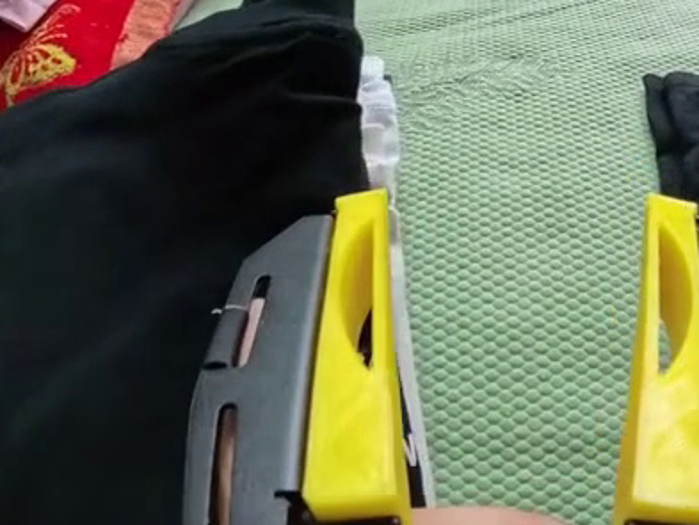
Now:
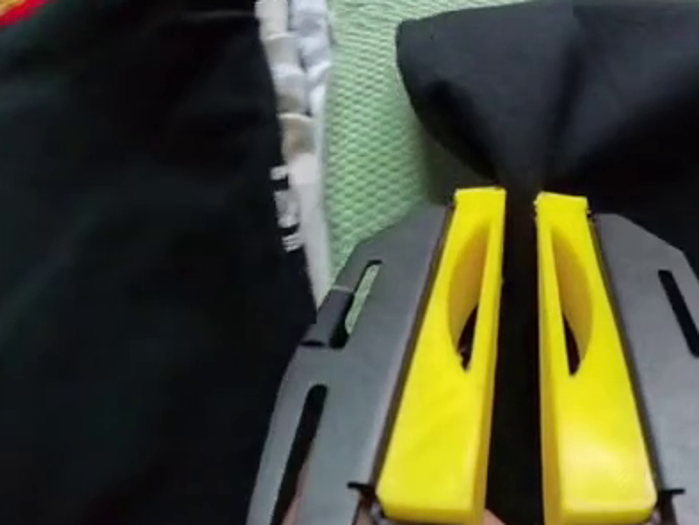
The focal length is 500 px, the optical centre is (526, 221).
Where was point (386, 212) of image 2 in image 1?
[458, 308]
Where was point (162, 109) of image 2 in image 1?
[255, 187]
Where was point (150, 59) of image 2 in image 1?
[243, 135]
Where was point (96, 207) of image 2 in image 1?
[175, 281]
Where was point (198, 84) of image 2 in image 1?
[296, 165]
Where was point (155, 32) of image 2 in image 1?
[251, 109]
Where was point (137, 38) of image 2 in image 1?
[230, 113]
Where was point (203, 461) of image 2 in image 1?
out of view
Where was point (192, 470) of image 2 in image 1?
out of view
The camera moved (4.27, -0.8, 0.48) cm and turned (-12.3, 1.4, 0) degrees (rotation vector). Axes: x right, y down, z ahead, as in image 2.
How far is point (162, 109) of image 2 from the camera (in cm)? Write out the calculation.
Same point in image 1: (255, 187)
Lens distortion: too large to triangulate
Depth ≈ 20.5 cm
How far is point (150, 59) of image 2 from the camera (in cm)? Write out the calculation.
Same point in image 1: (243, 135)
Lens distortion: too large to triangulate
Depth ≈ 20.1 cm
